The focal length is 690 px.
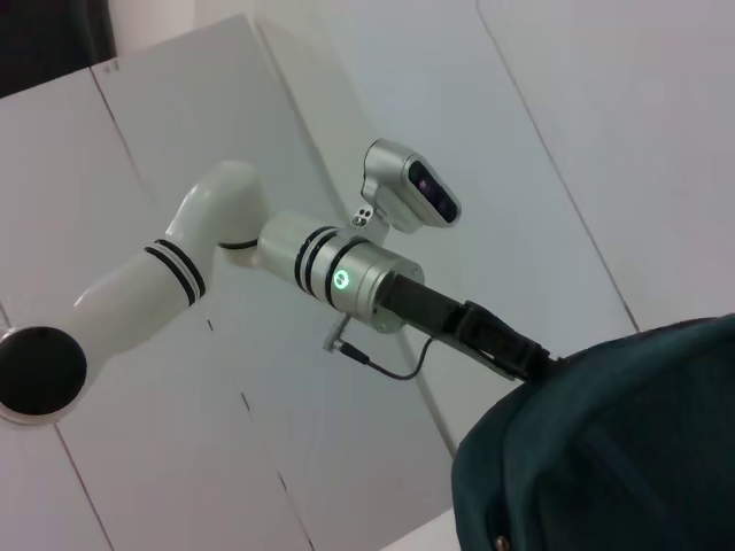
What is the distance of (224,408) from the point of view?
1.558 metres

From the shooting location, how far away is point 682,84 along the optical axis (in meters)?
0.600

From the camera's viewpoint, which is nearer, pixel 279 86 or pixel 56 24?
pixel 279 86

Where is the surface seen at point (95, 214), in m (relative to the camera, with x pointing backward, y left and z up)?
(-1.523, 0.607, 0.139)

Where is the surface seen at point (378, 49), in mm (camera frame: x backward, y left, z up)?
(-1083, -5, 354)

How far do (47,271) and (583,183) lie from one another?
3.851ft

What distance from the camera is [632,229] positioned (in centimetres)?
73.8

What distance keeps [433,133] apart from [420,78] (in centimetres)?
8.3

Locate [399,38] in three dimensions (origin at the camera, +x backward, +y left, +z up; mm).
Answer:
(-1011, -34, 347)

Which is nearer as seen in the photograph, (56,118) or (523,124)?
(523,124)

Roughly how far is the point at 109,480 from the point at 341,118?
2.969 feet

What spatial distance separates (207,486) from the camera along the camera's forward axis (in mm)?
1540

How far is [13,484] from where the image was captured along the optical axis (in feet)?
4.761

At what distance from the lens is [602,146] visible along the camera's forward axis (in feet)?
2.375

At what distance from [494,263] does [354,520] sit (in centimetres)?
84.0

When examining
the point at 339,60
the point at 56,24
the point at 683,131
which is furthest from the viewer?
the point at 56,24

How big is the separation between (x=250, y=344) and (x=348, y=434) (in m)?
0.306

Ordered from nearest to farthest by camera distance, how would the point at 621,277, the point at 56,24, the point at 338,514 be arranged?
the point at 621,277, the point at 338,514, the point at 56,24

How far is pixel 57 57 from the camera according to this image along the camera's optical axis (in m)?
4.035

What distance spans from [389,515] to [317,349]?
41.9cm

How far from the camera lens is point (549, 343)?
0.987m

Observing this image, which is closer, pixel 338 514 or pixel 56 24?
pixel 338 514

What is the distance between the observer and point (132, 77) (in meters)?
1.568
